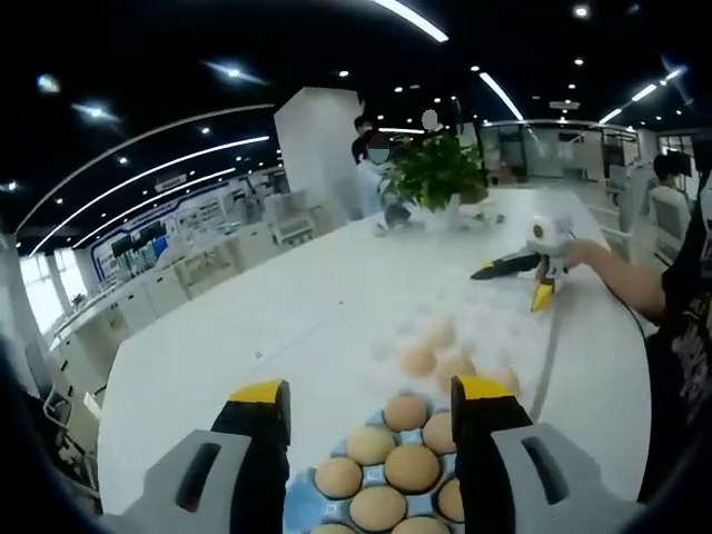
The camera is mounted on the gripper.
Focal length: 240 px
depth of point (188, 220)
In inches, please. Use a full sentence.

The estimated depth of point (188, 220) from the camera is 175.4 inches.

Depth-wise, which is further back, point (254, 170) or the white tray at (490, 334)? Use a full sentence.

Between point (254, 170) and the white tray at (490, 334), the more distant from the lens is point (254, 170).

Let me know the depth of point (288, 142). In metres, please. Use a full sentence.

Relative to the camera, point (288, 142) sits at a depth of 3.245 metres.

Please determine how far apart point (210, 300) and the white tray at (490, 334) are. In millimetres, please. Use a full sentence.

distance from point (210, 300) to the white tray at (490, 334) is roughly 816 millimetres

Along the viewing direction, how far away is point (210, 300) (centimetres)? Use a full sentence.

The distance between the lens and point (210, 300) is 68.9 centimetres.

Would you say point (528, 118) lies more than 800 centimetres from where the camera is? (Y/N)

N

